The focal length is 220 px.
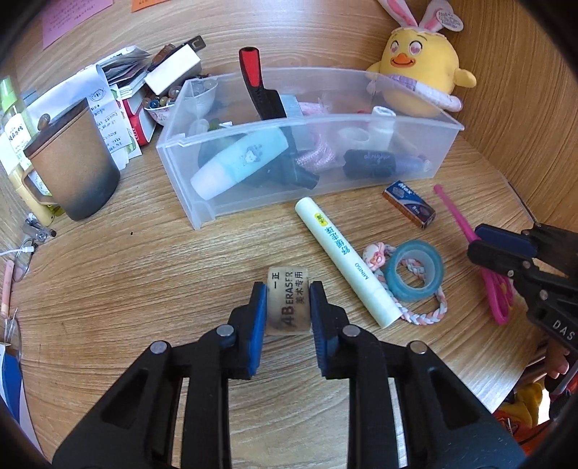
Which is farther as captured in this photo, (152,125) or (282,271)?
(152,125)

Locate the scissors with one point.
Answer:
[500, 299]

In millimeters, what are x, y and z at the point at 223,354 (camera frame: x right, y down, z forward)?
(-24, 44, 70)

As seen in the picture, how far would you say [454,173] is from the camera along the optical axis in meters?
0.22

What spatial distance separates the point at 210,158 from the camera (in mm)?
121

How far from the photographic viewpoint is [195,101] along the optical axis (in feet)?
0.71

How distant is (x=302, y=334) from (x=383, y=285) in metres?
0.06

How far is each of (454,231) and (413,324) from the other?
0.349ft

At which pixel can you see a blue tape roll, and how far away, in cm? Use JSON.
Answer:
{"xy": [415, 274], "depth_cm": 14.2}

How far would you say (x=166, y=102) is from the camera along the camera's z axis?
213 millimetres

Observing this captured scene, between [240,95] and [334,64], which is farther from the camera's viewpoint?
[334,64]

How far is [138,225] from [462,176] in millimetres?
377

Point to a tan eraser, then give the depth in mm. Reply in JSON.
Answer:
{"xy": [287, 314], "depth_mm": 116}

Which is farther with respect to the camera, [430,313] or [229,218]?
[229,218]

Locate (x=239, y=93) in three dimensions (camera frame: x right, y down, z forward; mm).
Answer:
(-59, -167, 222)

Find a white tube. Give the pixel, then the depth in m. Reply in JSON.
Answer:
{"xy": [341, 256], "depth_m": 0.136}

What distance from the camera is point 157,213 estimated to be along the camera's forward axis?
6.89 inches

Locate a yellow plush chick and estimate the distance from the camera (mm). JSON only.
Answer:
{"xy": [419, 79], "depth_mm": 229}

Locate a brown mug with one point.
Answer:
(72, 169)

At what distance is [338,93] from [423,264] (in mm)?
245

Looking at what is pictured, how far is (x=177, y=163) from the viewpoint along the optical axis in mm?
115

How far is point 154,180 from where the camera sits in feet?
0.66

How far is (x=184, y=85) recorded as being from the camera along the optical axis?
0.17 m
